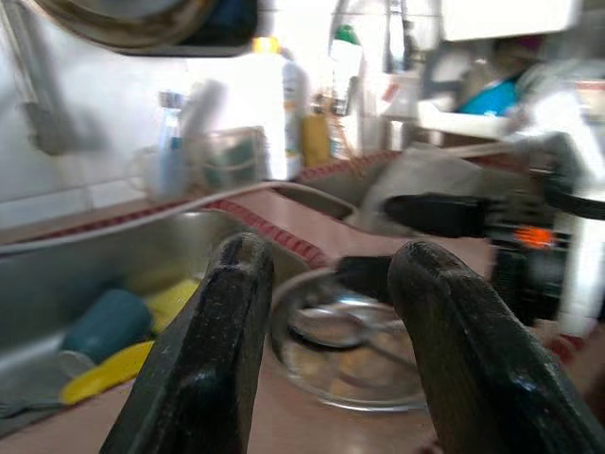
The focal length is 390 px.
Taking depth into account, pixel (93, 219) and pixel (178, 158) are 6 inches apart.
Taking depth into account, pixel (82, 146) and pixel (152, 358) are 23 inches apart.
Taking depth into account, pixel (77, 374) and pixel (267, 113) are 17 inches apart.
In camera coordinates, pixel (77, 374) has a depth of 17 inches.
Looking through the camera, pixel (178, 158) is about 22 inches away.
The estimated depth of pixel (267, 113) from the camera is 24 inches.
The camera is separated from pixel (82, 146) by 21 inches.
